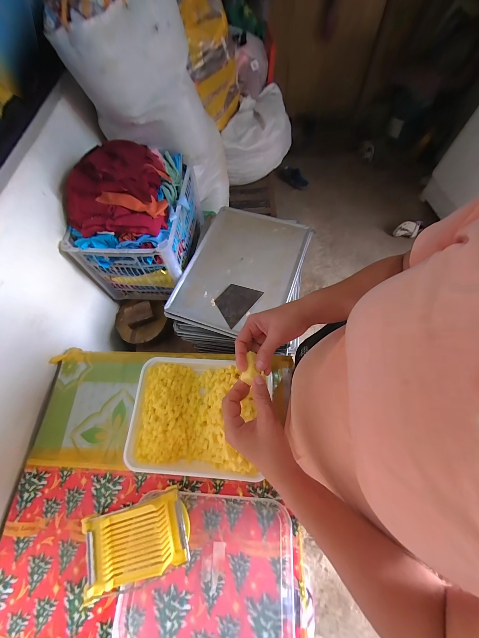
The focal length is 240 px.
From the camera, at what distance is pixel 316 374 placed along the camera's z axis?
34.5 cm

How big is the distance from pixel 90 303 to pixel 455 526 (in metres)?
0.878

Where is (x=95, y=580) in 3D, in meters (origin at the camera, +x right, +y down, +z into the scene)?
(-0.258, 0.468, 0.422)

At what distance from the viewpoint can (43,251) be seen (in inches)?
23.00

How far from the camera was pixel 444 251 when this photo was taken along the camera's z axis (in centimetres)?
22.0

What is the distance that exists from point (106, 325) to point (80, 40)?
0.694m

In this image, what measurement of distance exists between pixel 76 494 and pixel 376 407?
0.623m

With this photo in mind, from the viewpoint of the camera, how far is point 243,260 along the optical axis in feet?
2.421

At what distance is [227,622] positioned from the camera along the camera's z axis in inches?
16.30

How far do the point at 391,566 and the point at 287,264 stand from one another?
644 millimetres

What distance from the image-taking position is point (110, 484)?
0.505 m

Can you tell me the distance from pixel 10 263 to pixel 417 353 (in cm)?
71.9

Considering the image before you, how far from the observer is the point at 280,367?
0.578 metres

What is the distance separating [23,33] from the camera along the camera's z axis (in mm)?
484

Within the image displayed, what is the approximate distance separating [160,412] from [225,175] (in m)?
1.034

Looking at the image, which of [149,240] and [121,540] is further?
[149,240]

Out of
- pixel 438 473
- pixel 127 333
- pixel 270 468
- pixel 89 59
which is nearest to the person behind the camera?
pixel 438 473

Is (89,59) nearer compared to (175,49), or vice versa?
(89,59)

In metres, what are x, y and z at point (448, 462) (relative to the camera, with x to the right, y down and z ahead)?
(0.142, 0.098, 0.161)

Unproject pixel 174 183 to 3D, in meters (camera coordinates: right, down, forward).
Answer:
(-0.200, -0.416, 0.727)

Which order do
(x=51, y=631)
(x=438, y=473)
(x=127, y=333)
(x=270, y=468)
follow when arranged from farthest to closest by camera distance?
1. (x=127, y=333)
2. (x=51, y=631)
3. (x=270, y=468)
4. (x=438, y=473)

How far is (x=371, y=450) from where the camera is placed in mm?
209

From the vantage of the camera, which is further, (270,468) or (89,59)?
(89,59)
